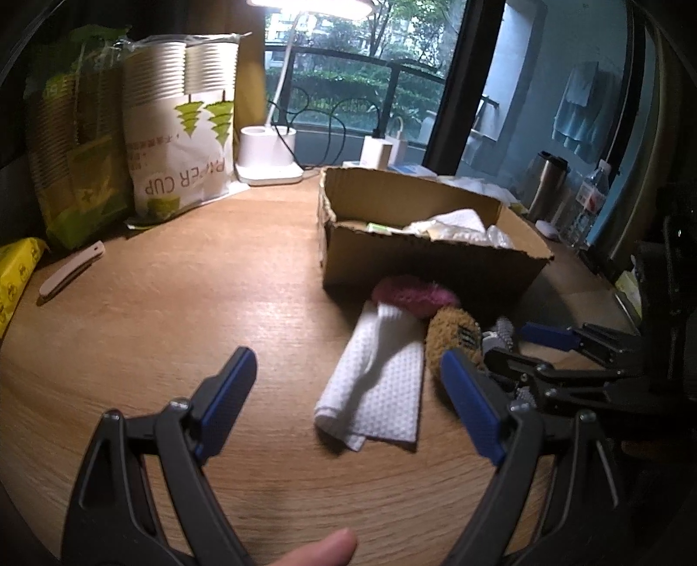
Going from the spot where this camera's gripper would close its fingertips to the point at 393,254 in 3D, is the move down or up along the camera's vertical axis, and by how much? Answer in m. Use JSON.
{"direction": "up", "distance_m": 0.056}

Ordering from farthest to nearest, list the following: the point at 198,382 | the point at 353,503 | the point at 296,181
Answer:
the point at 296,181, the point at 198,382, the point at 353,503

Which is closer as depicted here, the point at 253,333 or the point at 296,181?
the point at 253,333

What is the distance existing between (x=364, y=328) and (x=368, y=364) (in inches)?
1.03

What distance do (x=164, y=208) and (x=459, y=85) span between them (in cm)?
62.1

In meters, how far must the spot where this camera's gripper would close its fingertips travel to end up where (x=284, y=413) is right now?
0.06

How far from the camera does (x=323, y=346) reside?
188 millimetres

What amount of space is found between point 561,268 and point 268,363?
0.49 metres

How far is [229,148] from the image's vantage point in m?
0.29

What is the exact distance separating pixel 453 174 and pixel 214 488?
0.72 metres

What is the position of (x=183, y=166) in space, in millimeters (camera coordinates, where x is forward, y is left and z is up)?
(235, 179, 127)

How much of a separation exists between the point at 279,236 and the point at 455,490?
0.912 ft

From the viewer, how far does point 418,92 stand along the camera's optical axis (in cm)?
50.1

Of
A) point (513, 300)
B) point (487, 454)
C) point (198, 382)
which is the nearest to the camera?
point (487, 454)

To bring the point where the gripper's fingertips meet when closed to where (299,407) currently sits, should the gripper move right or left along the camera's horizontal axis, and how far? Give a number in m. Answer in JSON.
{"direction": "left", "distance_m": 0.029}

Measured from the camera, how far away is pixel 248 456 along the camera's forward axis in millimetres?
119

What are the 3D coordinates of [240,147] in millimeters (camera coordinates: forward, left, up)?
(361, 167, 210)

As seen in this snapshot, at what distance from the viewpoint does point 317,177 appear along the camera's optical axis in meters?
0.42

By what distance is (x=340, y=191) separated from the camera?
0.961ft

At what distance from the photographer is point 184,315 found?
17.9cm

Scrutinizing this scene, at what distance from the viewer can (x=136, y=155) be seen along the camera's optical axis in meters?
0.19

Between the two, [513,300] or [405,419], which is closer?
[405,419]

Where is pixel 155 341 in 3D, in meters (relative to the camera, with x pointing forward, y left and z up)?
(0.155, 0.139, -0.045)

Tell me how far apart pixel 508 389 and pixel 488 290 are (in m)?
0.12

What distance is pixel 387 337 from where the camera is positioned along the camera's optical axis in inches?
7.15

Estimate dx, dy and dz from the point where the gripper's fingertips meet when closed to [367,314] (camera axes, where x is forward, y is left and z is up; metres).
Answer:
(0.063, -0.016, 0.010)
